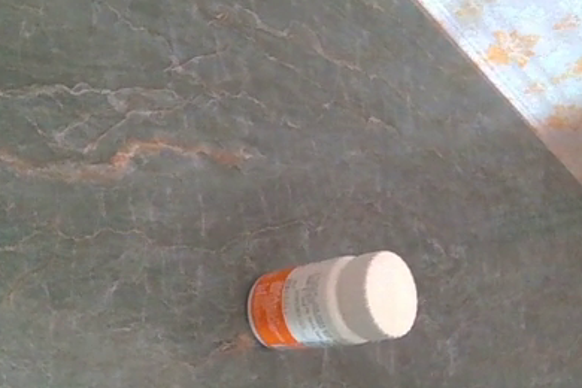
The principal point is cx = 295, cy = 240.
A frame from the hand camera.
The camera defines the axes x right, y down, z forward. What's the position of the white pill bottle relative to it in inches?
(0.9, 1.1, 10.7)

